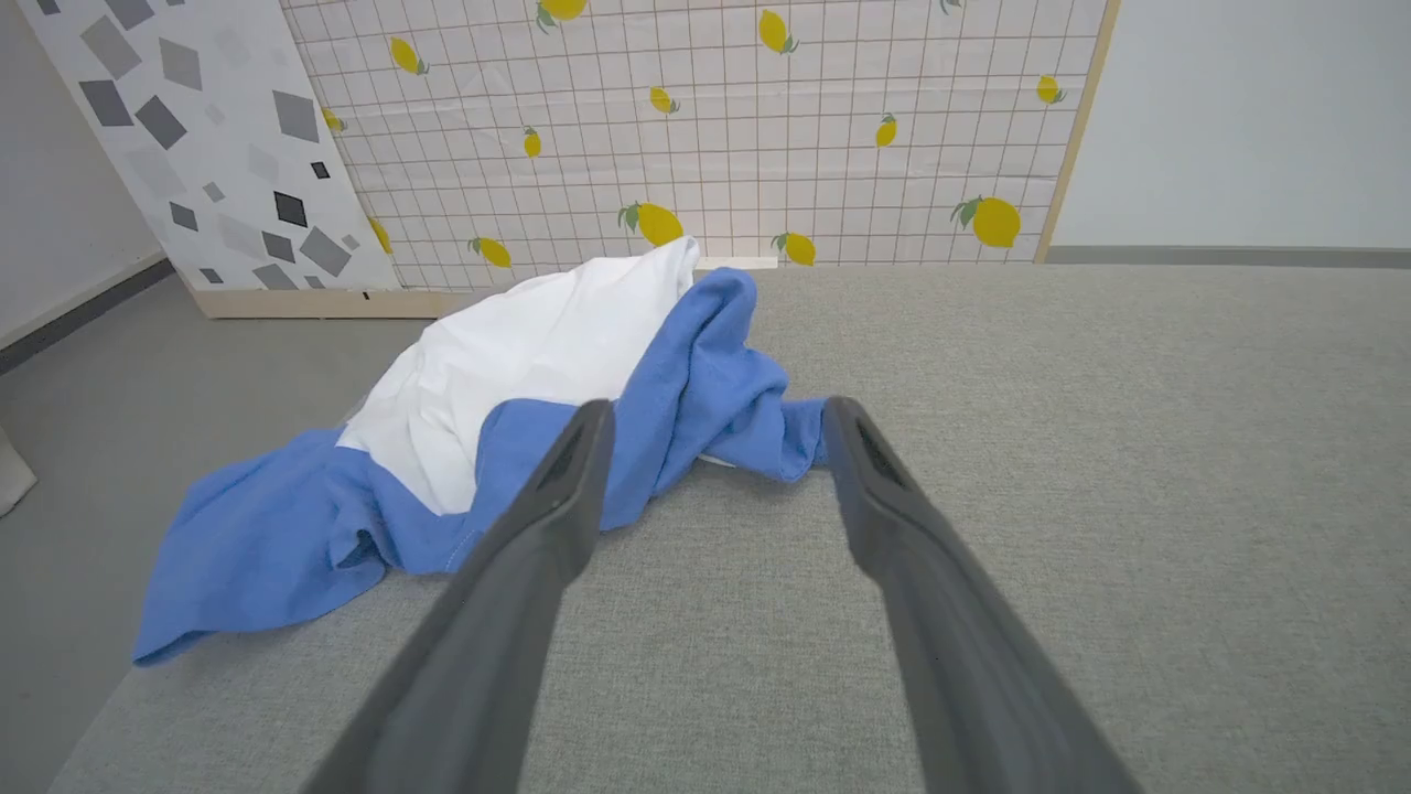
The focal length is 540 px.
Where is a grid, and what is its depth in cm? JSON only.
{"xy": [762, 163], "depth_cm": 90.2}
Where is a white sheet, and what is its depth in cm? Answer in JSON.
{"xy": [551, 340], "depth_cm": 35.2}
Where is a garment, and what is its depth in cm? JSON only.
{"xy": [295, 525], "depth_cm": 25.8}
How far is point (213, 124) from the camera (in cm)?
94.6
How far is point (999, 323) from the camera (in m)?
0.373
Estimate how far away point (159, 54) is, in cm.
87.6
